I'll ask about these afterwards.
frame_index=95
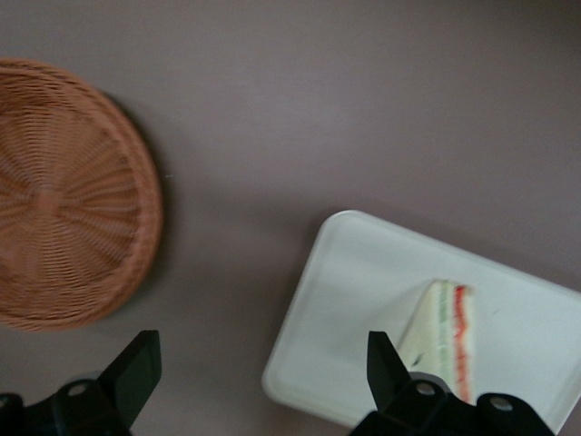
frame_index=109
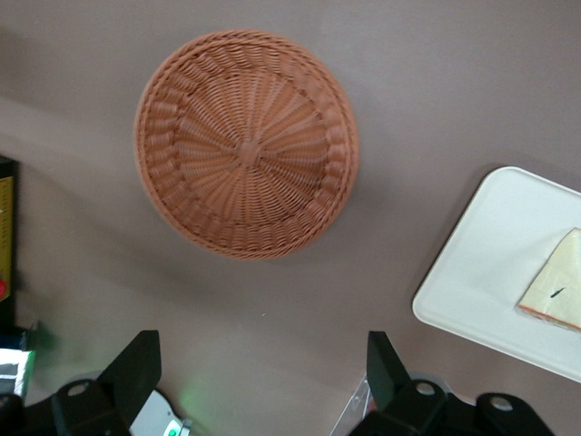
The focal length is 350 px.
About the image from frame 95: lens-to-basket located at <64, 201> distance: 41.3 cm
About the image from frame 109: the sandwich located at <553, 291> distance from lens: 52.5 cm
